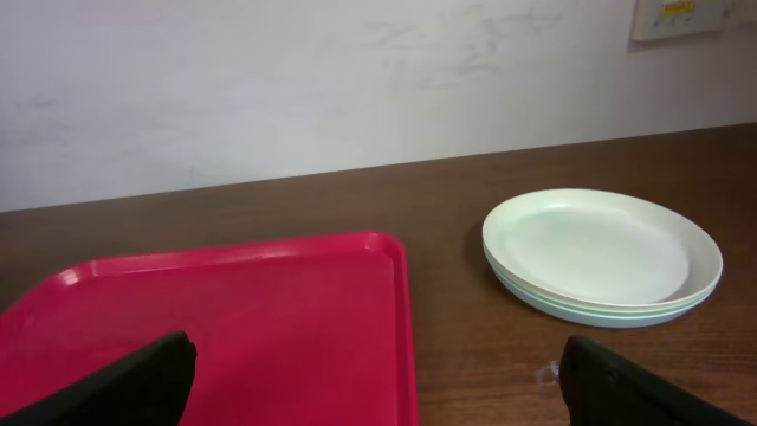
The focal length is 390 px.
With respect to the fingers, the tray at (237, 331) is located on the left.
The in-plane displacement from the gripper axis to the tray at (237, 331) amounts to 12 centimetres left and 17 centimetres down.
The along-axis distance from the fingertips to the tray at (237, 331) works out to 19 centimetres.
